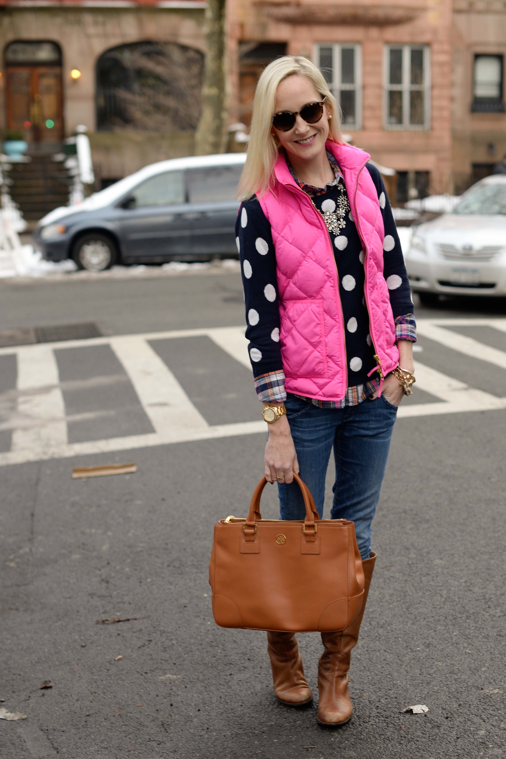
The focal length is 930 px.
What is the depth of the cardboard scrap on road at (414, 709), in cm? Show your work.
Edge pixels: (402, 711), (428, 708)
True size ≈ 8.7 cm
Size in the image = √((428 − 402)² + (711 − 708)²) = 26 px
Distance from the camera = focal length × true size ÷ size in the image = 930 × 8.7 ÷ 26 = 311.2 cm
